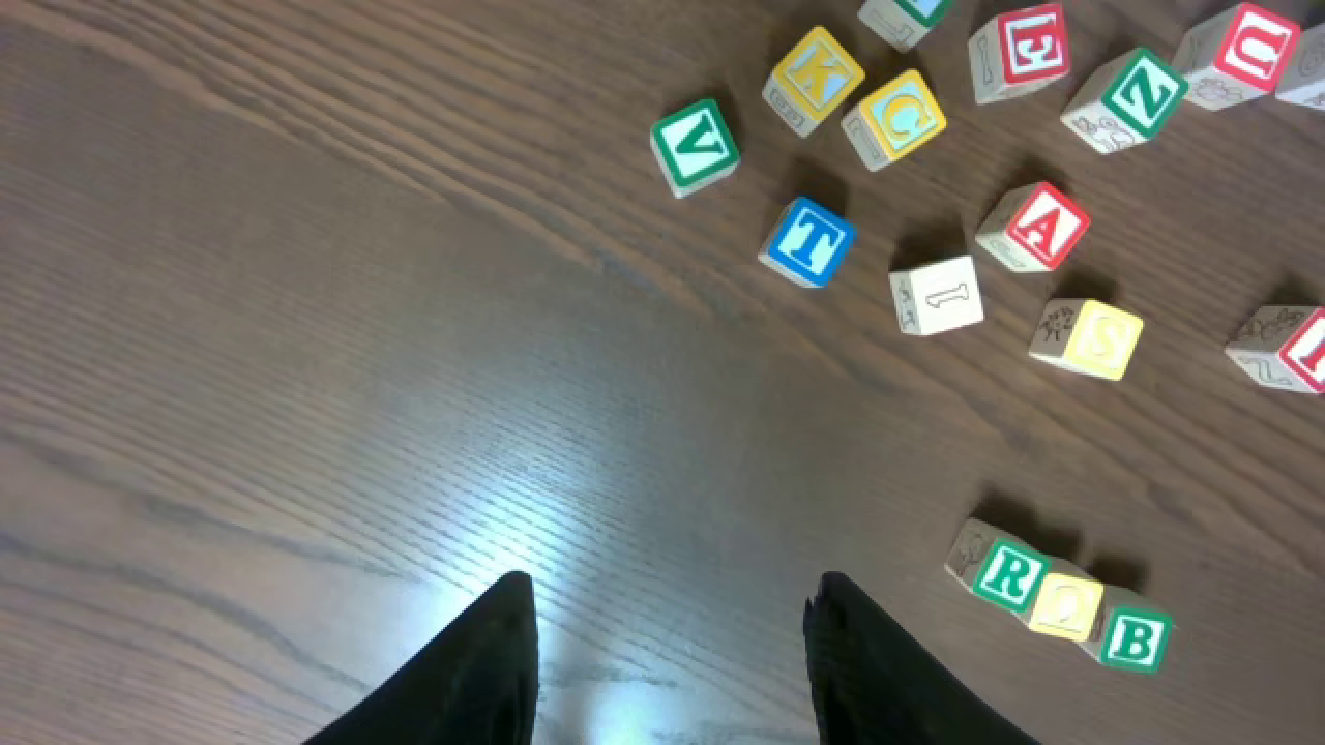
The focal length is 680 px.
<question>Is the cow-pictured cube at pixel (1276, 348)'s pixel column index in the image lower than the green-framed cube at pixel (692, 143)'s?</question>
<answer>no</answer>
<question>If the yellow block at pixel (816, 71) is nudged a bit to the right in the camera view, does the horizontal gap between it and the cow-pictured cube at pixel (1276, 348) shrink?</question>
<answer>yes</answer>
